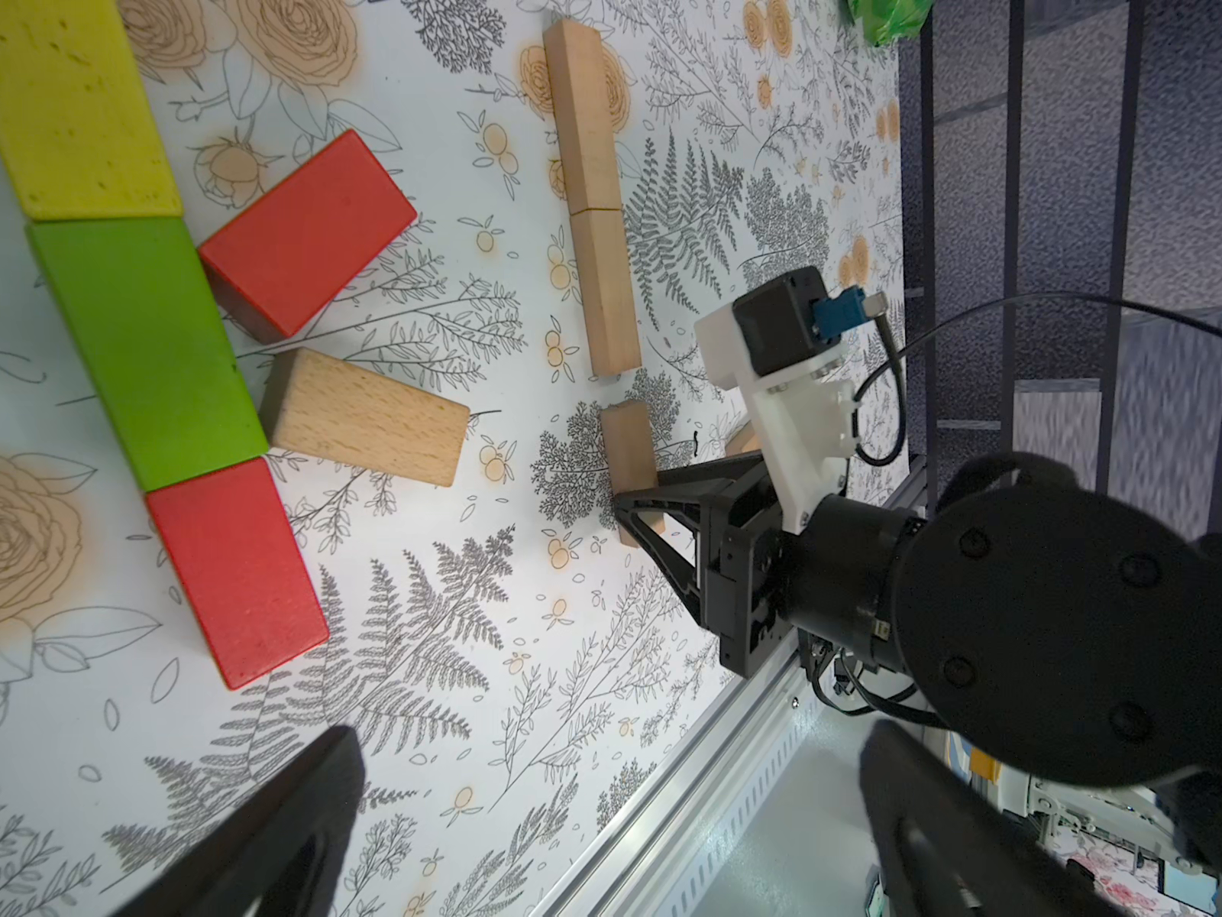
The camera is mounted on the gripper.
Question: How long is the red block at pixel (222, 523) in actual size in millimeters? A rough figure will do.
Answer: 56 millimetres

